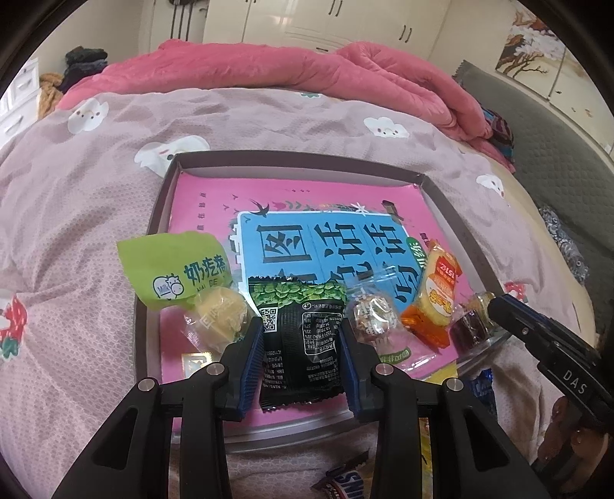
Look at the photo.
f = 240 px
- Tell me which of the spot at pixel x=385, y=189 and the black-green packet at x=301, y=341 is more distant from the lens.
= spot at pixel x=385, y=189
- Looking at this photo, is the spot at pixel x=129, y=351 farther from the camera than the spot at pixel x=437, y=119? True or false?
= false
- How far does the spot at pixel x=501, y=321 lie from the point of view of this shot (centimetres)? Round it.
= 13
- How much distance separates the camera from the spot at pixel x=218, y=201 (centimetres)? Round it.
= 19
